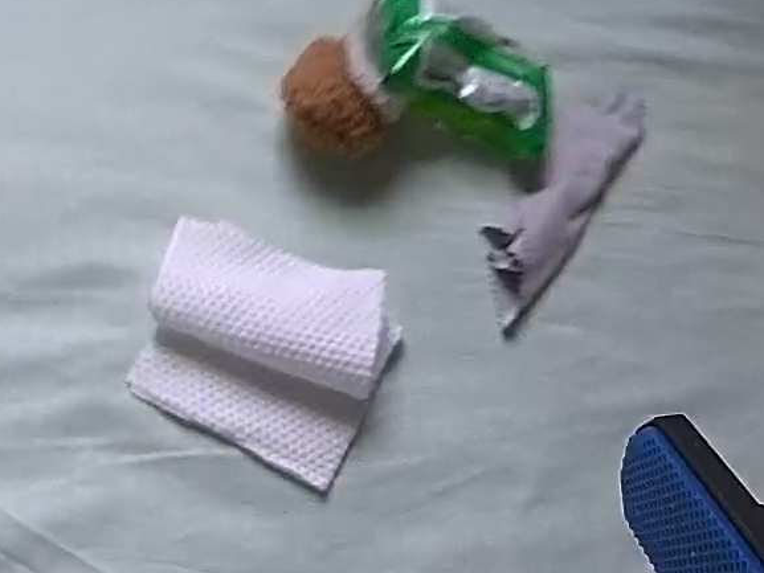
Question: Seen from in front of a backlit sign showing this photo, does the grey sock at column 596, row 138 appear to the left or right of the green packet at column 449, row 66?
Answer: right

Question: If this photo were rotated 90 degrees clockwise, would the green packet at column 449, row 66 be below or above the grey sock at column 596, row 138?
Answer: above

